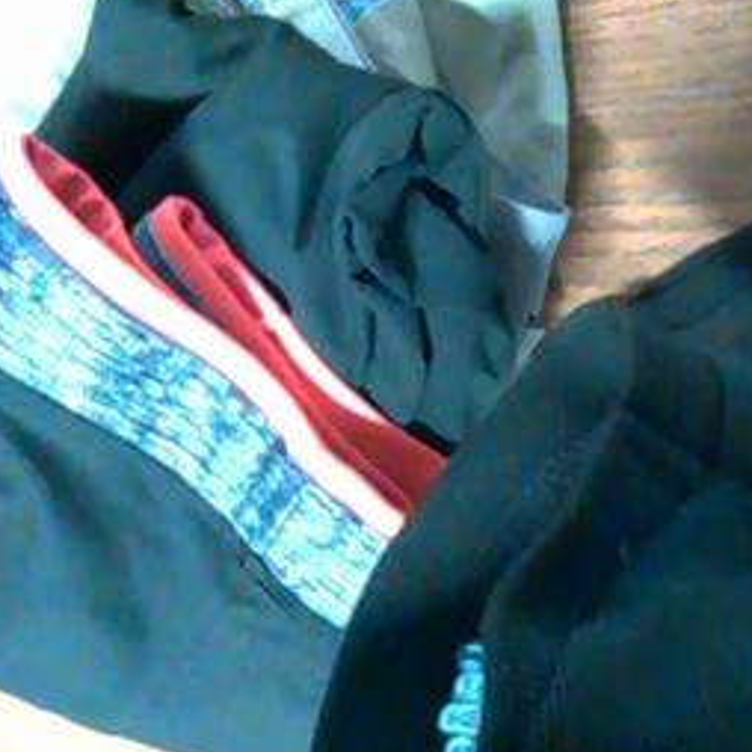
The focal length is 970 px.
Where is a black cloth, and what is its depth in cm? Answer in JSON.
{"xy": [330, 161], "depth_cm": 27.0}
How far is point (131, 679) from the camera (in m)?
0.302
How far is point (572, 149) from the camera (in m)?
0.344
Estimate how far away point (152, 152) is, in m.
0.294
